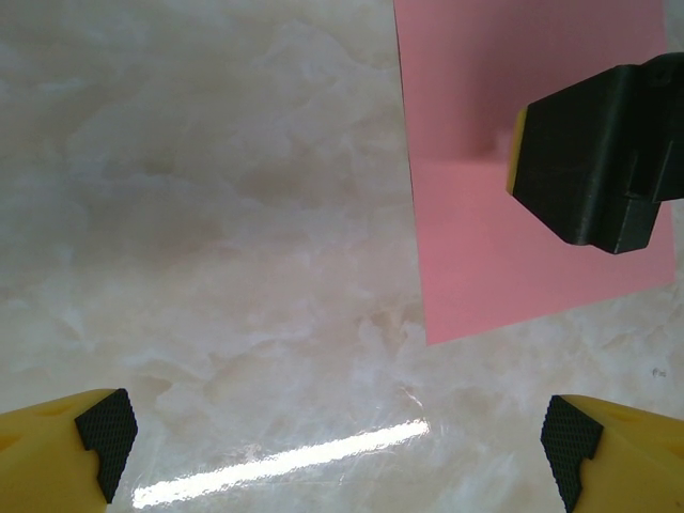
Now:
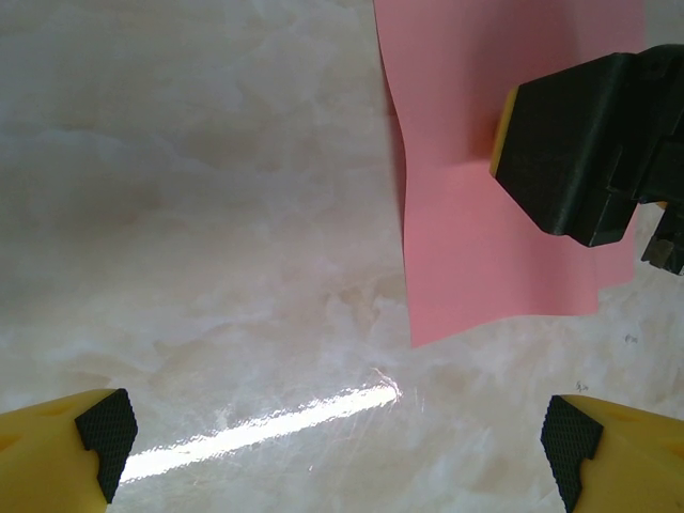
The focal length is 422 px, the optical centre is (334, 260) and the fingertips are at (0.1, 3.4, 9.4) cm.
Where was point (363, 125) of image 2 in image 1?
[394, 168]
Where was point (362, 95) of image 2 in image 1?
[393, 142]
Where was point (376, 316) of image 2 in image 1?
[404, 339]
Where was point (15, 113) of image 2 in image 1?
[111, 161]
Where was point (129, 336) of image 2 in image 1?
[190, 347]
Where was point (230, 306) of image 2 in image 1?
[275, 324]
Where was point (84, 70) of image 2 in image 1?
[167, 126]
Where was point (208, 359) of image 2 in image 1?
[255, 371]
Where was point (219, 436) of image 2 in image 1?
[260, 442]
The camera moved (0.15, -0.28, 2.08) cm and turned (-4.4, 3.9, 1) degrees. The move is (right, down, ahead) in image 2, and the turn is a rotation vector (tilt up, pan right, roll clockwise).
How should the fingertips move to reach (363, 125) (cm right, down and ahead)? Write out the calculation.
Same point in image 1: (394, 168)
Lens distortion: small
Corrected for the turn = (394, 168) rotated by (4.4, -3.9, -1) degrees = (364, 133)
Shift in y = 133 - 125 = 8 px, too small to triangulate
Depth: about 16.7 cm
Right of the camera = (x - centre x) * depth / focal length = (363 - 334) * 16.7 / 422 = 1.1 cm
Down from the camera = (y - centre y) * depth / focal length = (125 - 260) * 16.7 / 422 = -5.3 cm
From the fingertips = (right, down, depth) - fingertips = (1.1, -5.3, 16.7) - (0.1, 3.4, 9.4) = (1.0, -8.7, 7.3) cm
Between the fingers? no
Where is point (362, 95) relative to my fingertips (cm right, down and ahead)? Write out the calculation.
Same point in image 1: (393, 142)
Lens distortion: small, but there's too little parallax to triangulate reliably
Depth: about 16.6 cm
Right of the camera = (x - centre x) * depth / focal length = (362 - 334) * 16.6 / 422 = 1.1 cm
Down from the camera = (y - centre y) * depth / focal length = (95 - 260) * 16.6 / 422 = -6.5 cm
From the fingertips = (right, down, depth) - fingertips = (1.1, -6.5, 16.6) - (0.1, 3.4, 9.4) = (1.0, -9.9, 7.2) cm
Between the fingers? no
